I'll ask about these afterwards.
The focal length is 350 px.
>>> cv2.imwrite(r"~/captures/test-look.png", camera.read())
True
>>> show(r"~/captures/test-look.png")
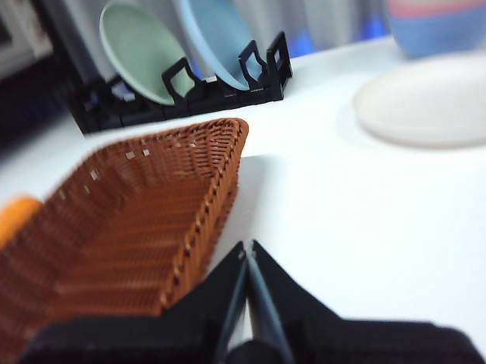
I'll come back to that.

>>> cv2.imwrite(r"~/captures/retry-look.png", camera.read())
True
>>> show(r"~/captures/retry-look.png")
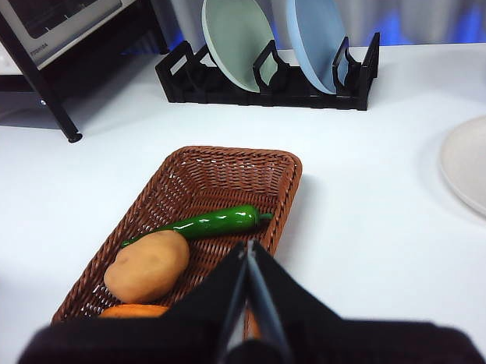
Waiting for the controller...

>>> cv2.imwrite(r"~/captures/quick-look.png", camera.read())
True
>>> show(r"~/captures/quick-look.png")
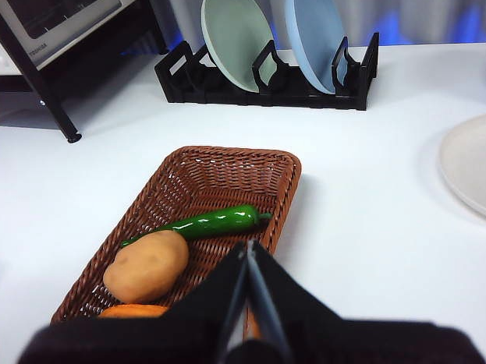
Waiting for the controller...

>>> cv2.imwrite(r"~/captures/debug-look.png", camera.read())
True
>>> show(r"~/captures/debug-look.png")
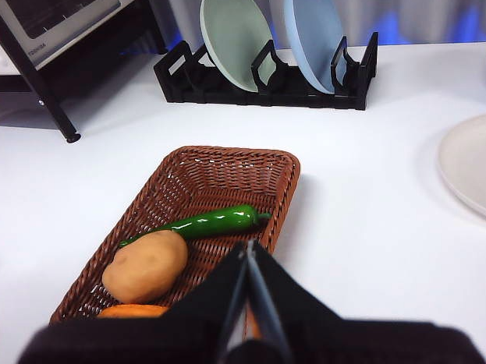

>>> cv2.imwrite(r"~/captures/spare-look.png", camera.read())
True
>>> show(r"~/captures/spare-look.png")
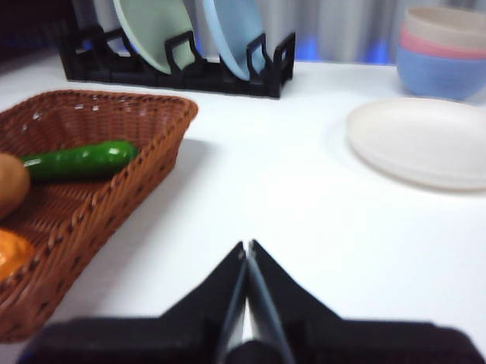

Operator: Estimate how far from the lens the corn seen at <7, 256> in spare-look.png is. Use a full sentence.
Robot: By my estimate, the corn seen at <7, 256> in spare-look.png is 8.2 inches from the camera.
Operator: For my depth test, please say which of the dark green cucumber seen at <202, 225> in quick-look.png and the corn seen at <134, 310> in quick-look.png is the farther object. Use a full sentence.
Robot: Of the dark green cucumber seen at <202, 225> in quick-look.png and the corn seen at <134, 310> in quick-look.png, the one with the larger depth is the dark green cucumber.
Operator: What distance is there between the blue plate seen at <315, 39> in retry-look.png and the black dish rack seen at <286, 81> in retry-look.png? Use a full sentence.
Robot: The Euclidean distance from the blue plate seen at <315, 39> in retry-look.png to the black dish rack seen at <286, 81> in retry-look.png measures 4.0 inches.
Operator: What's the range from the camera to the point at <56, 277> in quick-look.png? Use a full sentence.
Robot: The point at <56, 277> in quick-look.png is at a depth of 18.2 inches.
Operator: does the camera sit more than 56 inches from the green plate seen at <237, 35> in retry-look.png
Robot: No
